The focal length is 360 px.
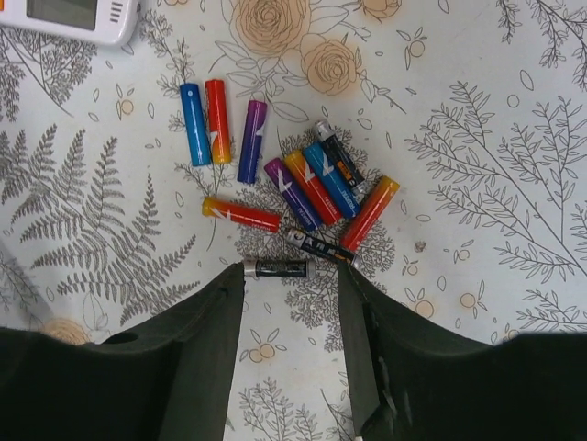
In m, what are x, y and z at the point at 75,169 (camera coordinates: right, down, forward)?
(-0.129, -0.032, 0.210)

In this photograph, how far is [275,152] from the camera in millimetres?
196

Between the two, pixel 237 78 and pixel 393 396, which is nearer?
pixel 393 396

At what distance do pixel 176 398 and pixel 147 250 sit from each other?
16.6cm

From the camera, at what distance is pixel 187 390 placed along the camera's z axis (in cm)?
7.0

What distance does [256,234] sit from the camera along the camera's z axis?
8.11 inches

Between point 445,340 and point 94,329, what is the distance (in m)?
0.23

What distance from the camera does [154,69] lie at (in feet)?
0.64

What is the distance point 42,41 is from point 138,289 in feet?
0.49

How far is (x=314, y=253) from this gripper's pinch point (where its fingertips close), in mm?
48

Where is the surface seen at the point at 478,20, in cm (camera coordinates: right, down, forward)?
(9.1, -10.0, 17.5)

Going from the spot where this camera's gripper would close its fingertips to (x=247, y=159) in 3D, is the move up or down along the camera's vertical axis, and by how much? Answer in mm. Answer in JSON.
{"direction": "up", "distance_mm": 53}

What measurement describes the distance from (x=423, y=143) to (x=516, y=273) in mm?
88

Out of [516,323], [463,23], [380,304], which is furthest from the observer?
[516,323]

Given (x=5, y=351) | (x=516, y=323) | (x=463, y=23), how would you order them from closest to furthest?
1. (x=5, y=351)
2. (x=463, y=23)
3. (x=516, y=323)

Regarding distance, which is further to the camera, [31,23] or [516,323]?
[516,323]

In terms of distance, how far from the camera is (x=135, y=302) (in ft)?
0.73

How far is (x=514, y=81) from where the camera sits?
0.585 ft

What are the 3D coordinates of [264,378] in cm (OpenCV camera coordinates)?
(-1.8, 9.5, 22.2)

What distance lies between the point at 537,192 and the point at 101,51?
0.25 metres

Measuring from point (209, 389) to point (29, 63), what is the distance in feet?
0.71

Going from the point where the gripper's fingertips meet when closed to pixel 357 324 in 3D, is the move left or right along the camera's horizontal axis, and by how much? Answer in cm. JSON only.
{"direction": "right", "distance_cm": 1.9}

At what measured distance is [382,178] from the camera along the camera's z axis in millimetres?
188

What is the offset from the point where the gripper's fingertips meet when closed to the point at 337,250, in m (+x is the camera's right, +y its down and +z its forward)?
(0.025, -0.005, 0.045)

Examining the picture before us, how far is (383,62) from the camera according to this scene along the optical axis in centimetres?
18.3

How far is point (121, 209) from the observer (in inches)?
8.34
